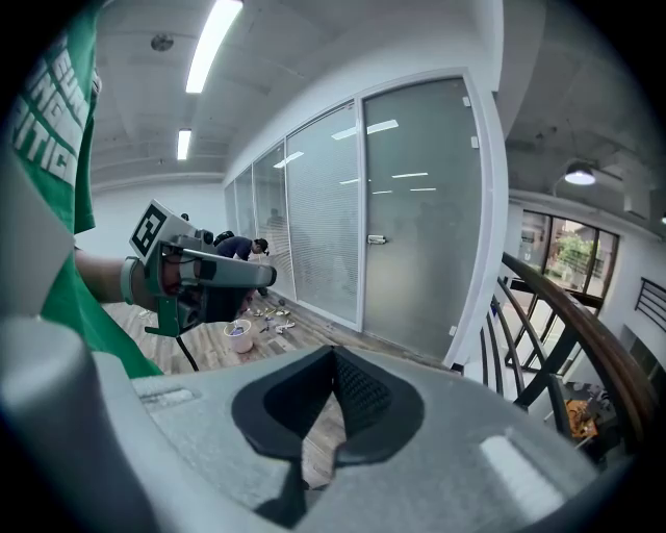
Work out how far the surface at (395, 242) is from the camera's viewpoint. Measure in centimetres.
around 119.5 cm
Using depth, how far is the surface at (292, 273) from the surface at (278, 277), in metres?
around 0.468 m
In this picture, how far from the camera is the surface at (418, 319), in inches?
around 47.3 in
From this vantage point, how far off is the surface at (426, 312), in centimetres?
around 115.2 cm
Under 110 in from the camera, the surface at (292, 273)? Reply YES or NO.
YES
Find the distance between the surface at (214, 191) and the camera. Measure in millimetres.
around 3489 mm
